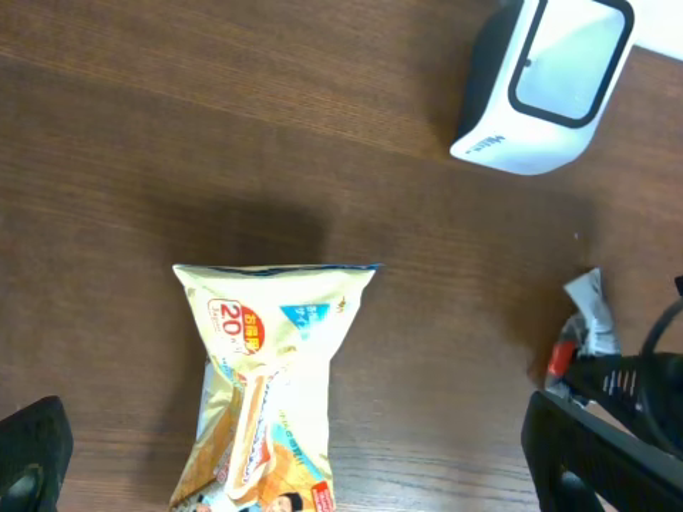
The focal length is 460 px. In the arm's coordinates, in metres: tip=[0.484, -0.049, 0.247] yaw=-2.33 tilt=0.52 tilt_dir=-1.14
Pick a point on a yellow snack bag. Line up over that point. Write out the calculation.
Yellow snack bag: at (275, 312)
Where the gripper would land: (234, 320)
Gap right in the picture: about 0.025 m
Gap up in the picture: about 0.004 m
Picture right, in the arm's axes = (cos(yaw), sin(yaw)) = (cos(-2.33), sin(-2.33)) = (-0.688, -0.725)
Picture up, in the arm's axes = (-sin(yaw), cos(yaw)) = (0.725, -0.688)
Move = gap right * picture right + gap up * picture up = 0.025 * (-0.688, -0.725) + 0.004 * (0.725, -0.688) = (-0.014, -0.021) m
Goal = tip + move = (0.484, -0.049) + (-0.014, -0.021) = (0.470, -0.070) m
Length of the move = sqrt((-0.014)^2 + (-0.021)^2) = 0.025 m
Lined up before moving (within 0.02 m)? 0.025 >= 0.02, so no
